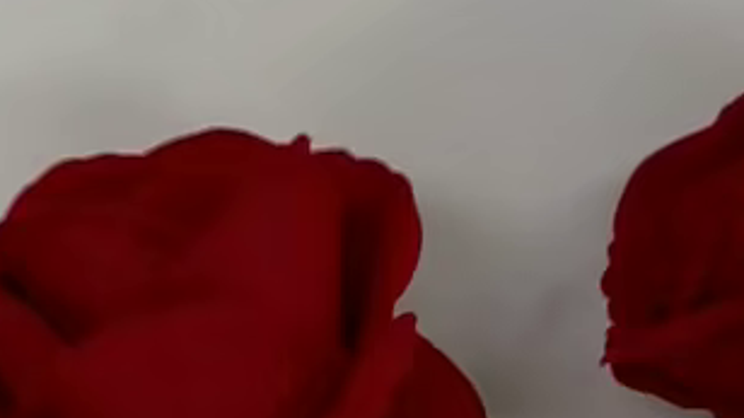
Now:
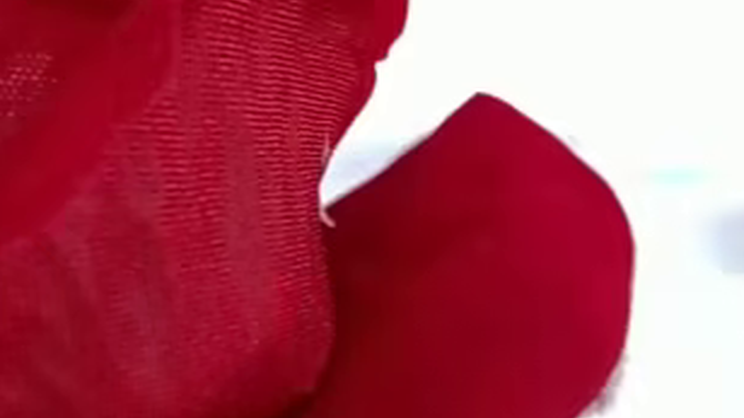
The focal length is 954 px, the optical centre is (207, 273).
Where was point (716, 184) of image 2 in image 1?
out of view
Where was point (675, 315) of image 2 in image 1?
out of view
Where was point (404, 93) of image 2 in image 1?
out of view
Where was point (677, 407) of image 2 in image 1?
out of view
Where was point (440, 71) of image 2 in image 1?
out of view
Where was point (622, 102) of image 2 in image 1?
out of view
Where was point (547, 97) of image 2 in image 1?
out of view
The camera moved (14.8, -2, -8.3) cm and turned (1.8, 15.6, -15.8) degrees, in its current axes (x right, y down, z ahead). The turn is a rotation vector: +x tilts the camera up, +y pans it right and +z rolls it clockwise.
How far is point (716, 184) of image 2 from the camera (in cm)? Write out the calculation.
Same point in image 1: out of view, so can't triangulate
Depth by eye ≈ 34.7 cm
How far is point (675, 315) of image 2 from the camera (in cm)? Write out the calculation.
Same point in image 1: out of view, so can't triangulate
Depth by eye ≈ 33.9 cm
